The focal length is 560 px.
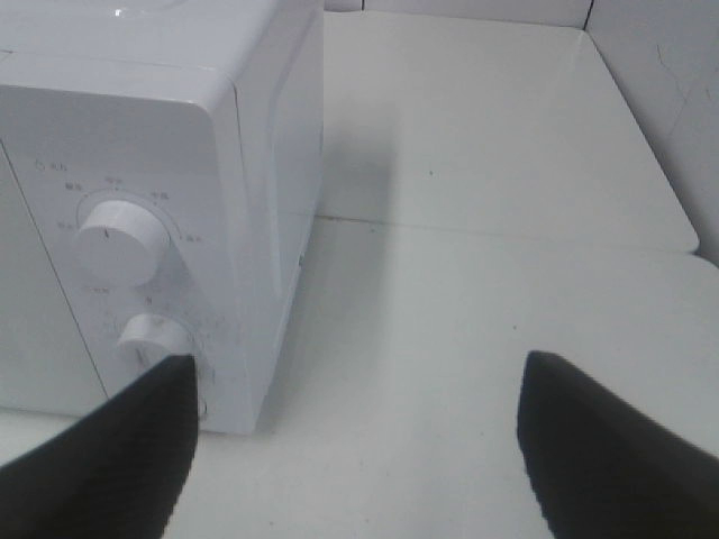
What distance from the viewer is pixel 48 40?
0.256 metres

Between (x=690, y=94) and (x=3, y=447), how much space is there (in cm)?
72.5

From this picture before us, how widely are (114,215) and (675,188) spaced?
61.3 cm

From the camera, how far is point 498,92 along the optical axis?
0.813m

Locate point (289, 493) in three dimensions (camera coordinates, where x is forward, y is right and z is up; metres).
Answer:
(0.364, -0.045, -0.159)

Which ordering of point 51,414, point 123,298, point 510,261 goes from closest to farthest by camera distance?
point 123,298 → point 51,414 → point 510,261

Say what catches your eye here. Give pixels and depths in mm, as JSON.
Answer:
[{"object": "dials", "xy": [115, 239], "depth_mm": 250}]

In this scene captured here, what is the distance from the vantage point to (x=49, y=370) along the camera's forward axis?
350 mm

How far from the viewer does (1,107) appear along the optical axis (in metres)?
0.231

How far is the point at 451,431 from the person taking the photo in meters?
0.403

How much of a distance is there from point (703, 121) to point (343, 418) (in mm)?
497

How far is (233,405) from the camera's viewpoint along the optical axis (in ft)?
1.166

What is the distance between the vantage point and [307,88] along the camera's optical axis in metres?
0.458

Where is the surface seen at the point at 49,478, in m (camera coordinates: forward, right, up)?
(0.072, -0.039, -0.029)

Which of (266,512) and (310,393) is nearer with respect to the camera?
(266,512)

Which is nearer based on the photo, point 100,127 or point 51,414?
point 100,127

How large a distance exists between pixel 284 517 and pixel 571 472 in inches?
11.71

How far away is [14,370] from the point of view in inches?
13.94
